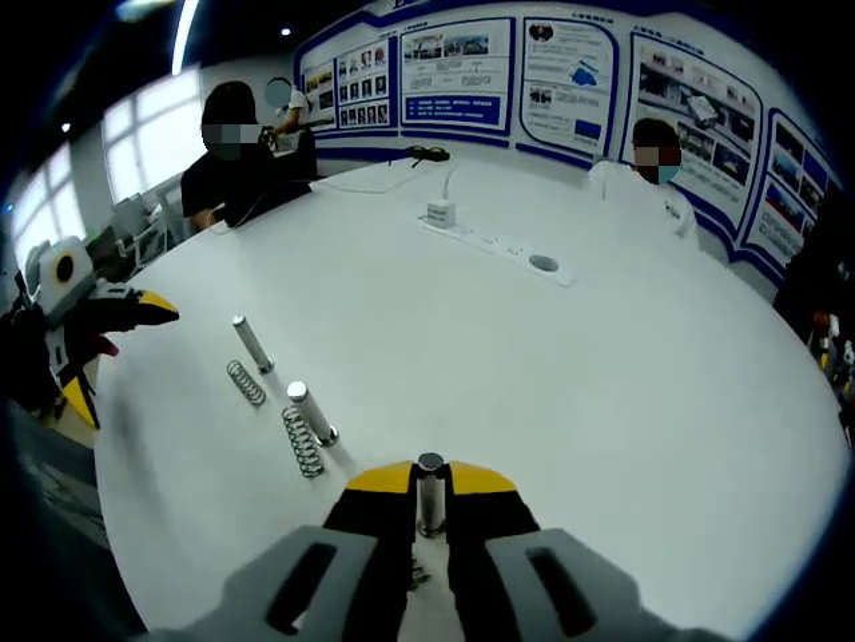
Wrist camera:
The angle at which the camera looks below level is 42°.
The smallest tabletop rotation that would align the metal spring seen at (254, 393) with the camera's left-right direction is 34°.
